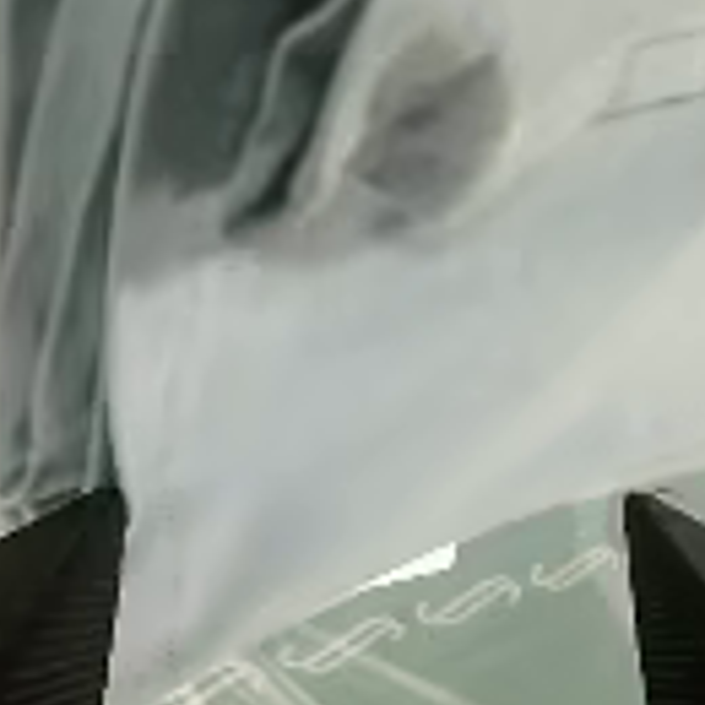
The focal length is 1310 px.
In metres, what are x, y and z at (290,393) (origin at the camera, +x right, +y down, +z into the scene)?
(-0.011, 0.007, 0.224)

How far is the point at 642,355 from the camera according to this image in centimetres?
28.8

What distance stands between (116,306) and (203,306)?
0.61 inches

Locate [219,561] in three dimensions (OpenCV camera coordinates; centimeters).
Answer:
(-2.3, 3.7, 23.0)

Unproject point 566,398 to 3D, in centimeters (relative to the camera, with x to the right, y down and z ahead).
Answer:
(4.6, 1.0, 27.6)

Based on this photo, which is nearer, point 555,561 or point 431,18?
point 431,18

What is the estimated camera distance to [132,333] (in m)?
0.198

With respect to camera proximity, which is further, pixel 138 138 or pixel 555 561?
pixel 555 561

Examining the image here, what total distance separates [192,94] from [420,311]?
6.7 centimetres

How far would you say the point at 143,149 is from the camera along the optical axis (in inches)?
7.34

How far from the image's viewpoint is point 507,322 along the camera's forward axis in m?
0.253

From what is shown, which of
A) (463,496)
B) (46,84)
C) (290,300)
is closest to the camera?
(46,84)

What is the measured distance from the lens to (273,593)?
0.792 feet

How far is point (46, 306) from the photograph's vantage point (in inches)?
7.38

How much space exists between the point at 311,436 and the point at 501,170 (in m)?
0.059

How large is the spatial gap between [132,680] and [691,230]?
0.489 ft

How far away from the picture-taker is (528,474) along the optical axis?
0.278 metres

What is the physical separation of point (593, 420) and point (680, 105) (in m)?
0.071

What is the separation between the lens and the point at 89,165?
182mm

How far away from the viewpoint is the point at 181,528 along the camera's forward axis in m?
0.221

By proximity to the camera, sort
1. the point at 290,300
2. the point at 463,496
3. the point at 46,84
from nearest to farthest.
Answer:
the point at 46,84 < the point at 290,300 < the point at 463,496

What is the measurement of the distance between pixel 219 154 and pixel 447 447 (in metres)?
0.088
